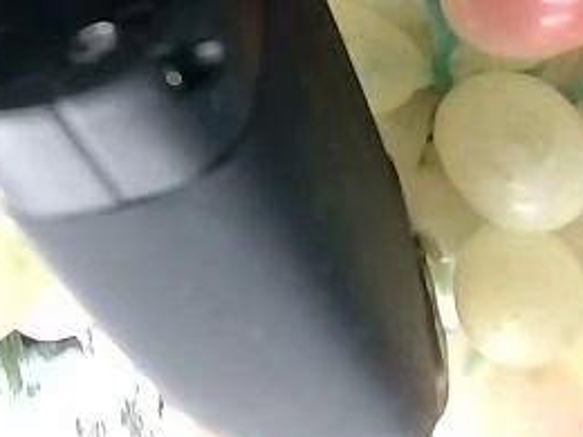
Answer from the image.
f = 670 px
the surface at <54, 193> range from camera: 0.058m
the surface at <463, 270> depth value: 0.096m
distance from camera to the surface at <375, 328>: 0.082m
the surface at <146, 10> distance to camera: 0.054m
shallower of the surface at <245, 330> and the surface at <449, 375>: The surface at <245, 330>
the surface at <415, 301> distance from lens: 0.089m
